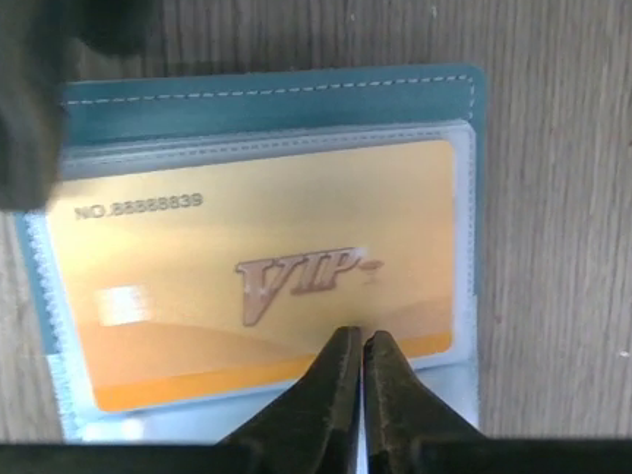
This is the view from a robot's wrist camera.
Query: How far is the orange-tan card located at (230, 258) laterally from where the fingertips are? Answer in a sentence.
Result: In the left-right direction, the orange-tan card located at (230, 258) is displaced from the claw by 2.7 cm to the left.
